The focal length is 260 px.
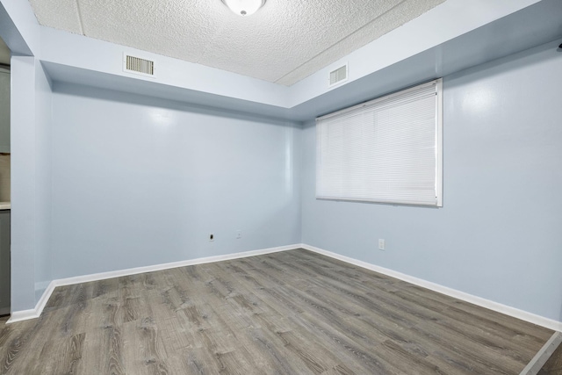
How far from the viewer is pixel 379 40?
107 inches

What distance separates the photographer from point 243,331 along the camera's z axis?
2.11m

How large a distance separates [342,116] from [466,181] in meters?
2.03

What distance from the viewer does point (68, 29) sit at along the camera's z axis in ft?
8.51

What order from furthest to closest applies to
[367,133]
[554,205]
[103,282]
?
1. [367,133]
2. [103,282]
3. [554,205]

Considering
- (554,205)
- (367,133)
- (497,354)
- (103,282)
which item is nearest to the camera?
(497,354)

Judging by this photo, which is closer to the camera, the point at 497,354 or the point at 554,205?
the point at 497,354

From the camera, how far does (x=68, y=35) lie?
2637 mm

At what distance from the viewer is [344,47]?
293 cm

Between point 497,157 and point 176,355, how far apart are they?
3.18 meters

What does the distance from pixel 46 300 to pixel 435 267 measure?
411 centimetres

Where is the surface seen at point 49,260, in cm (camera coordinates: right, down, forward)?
(-259, 82, 293)

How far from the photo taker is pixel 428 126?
3.01 meters

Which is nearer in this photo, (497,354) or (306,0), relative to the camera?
(497,354)

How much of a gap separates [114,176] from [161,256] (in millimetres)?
1227

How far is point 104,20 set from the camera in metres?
2.43

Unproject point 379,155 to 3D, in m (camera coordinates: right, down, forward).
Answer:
(1.35, -0.43, 3.58)

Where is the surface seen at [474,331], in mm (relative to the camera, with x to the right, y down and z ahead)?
(1553, 1155, 2096)

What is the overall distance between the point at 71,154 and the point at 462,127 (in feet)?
14.5

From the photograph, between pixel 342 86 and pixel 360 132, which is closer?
pixel 342 86

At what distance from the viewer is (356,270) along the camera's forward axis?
363cm

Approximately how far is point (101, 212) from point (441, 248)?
406 cm

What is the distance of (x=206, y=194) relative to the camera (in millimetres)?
4012
